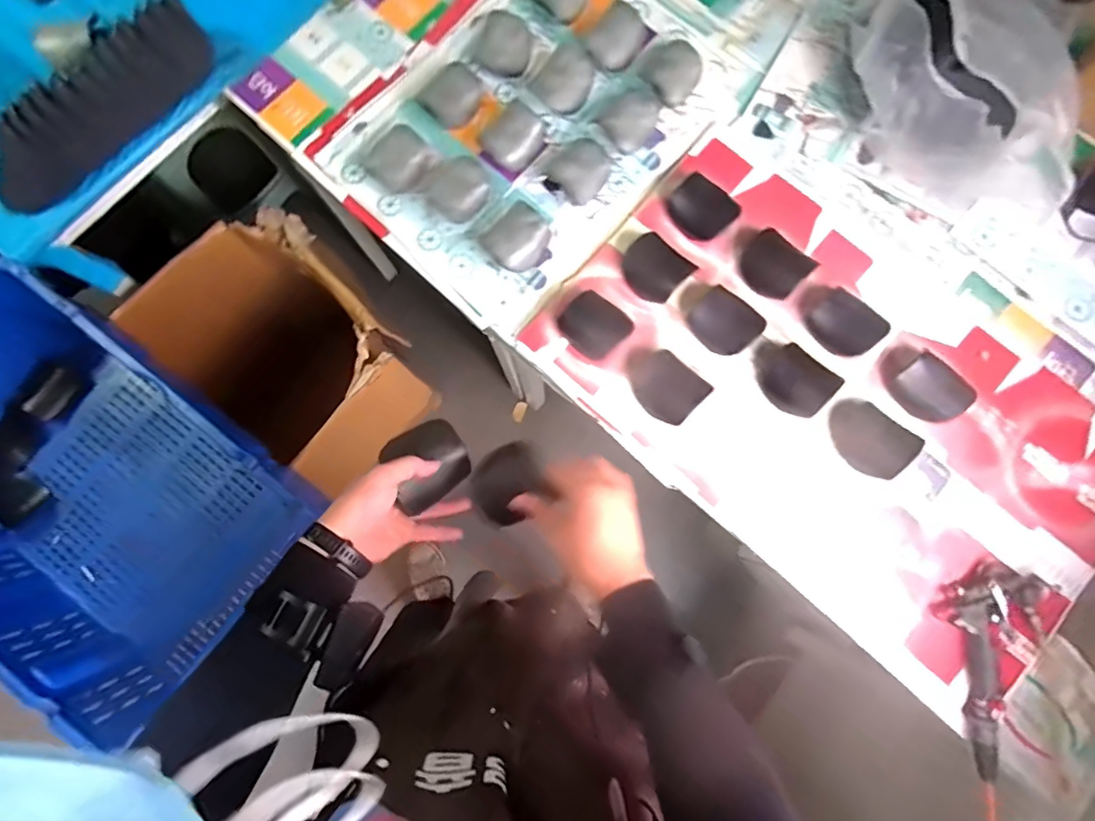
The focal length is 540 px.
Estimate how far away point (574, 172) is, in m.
0.807
